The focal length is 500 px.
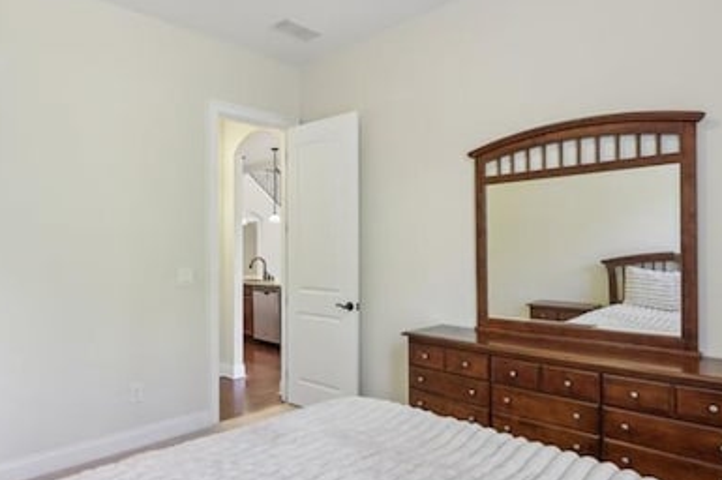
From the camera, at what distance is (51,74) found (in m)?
2.73

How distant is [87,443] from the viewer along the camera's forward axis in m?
2.80

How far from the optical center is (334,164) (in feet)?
12.7

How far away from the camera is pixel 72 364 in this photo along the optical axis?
9.04 feet

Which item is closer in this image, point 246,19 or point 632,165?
point 632,165

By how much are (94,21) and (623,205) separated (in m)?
3.19

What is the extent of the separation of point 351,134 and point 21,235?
2.32 metres

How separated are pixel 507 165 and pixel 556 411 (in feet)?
4.65

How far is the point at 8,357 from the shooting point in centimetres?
248

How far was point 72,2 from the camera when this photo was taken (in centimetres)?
284

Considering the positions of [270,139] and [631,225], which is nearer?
[631,225]

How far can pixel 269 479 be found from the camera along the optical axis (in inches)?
52.6

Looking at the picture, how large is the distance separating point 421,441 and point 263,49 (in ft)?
10.6

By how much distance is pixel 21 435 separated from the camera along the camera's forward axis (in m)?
2.51

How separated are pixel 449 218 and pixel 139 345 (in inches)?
87.4

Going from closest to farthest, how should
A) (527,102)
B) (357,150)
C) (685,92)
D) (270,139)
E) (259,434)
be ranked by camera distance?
(259,434), (685,92), (527,102), (357,150), (270,139)

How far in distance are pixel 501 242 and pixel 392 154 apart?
1032 millimetres

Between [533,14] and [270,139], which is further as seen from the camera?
[270,139]

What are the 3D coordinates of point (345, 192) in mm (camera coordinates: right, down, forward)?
(-146, -350, 3799)

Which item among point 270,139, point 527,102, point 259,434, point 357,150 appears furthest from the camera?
point 270,139

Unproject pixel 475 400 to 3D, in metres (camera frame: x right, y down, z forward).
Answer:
(0.60, 0.89, 2.85)

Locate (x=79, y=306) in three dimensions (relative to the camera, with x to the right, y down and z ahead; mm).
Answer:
(-1732, 409, 2809)

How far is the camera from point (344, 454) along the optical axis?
154cm
